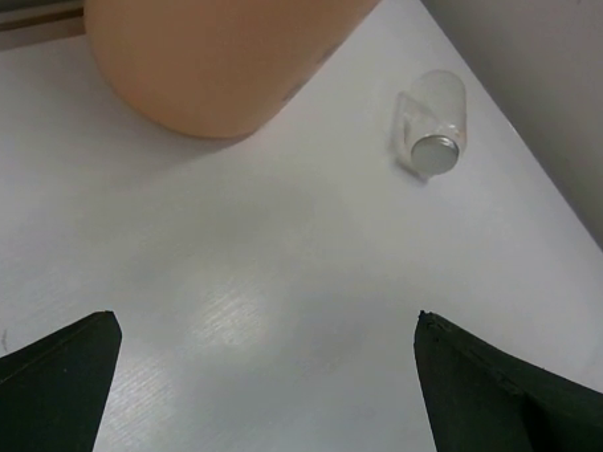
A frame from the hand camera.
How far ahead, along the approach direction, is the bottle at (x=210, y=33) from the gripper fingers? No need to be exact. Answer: 28 cm
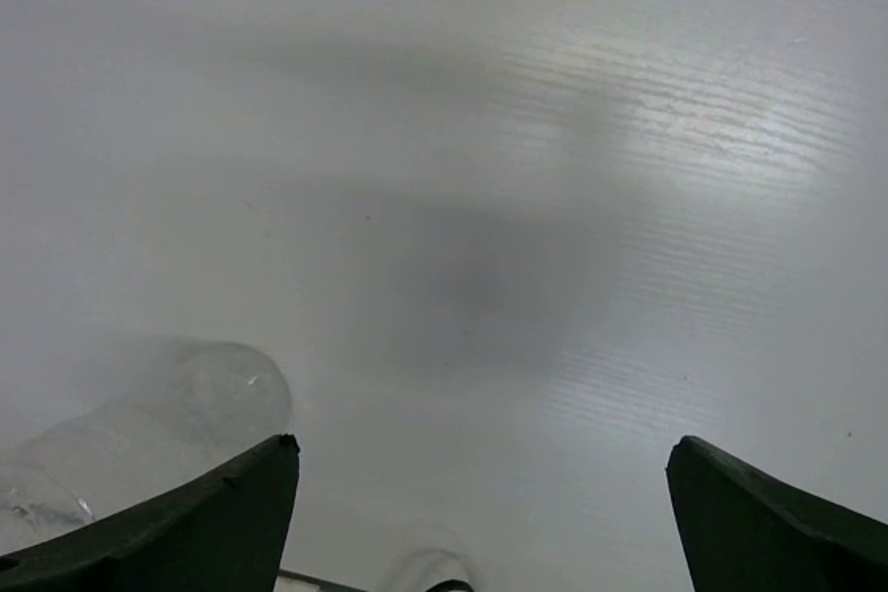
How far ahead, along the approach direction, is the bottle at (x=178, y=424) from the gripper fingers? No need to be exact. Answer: 13 cm
